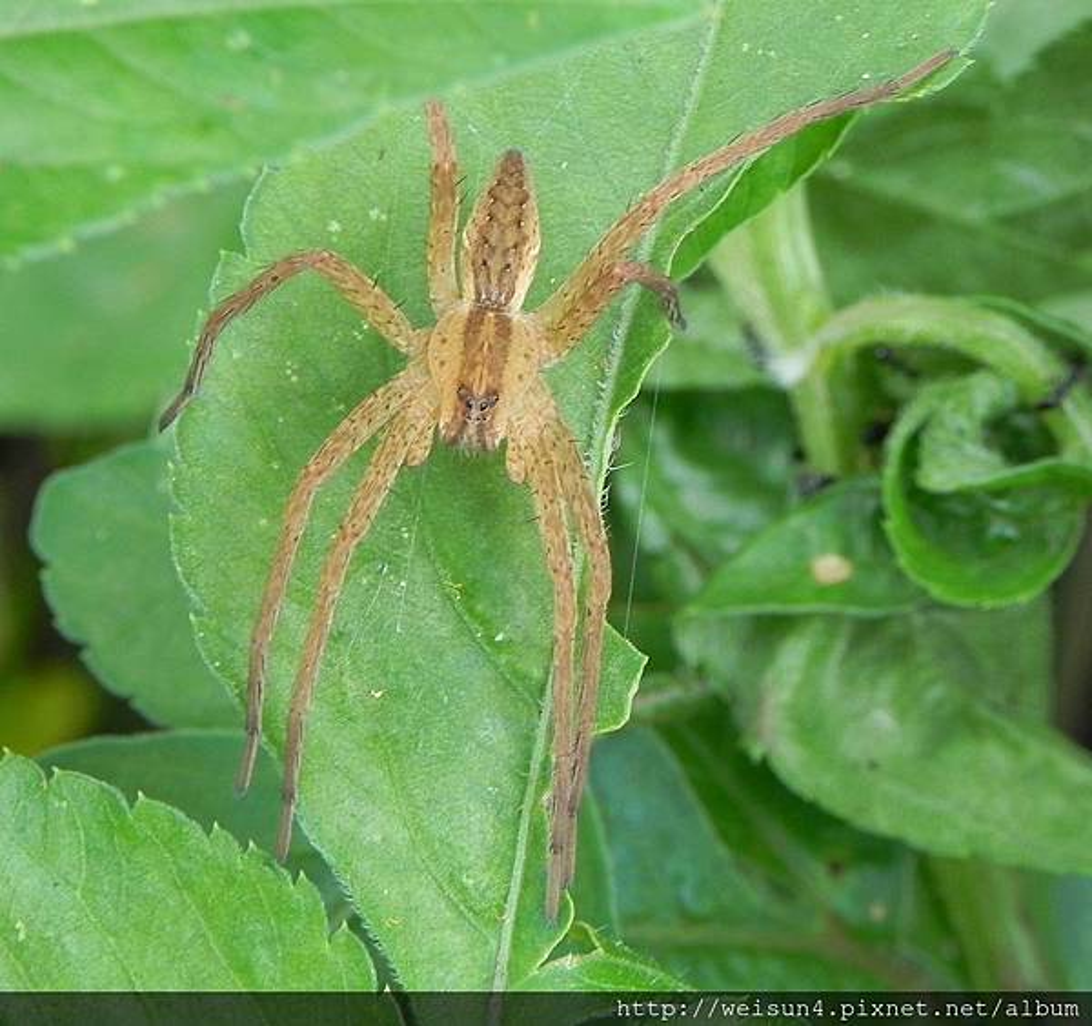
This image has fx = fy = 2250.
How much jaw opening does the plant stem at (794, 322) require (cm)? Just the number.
0.4
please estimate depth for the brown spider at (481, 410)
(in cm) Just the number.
10.1
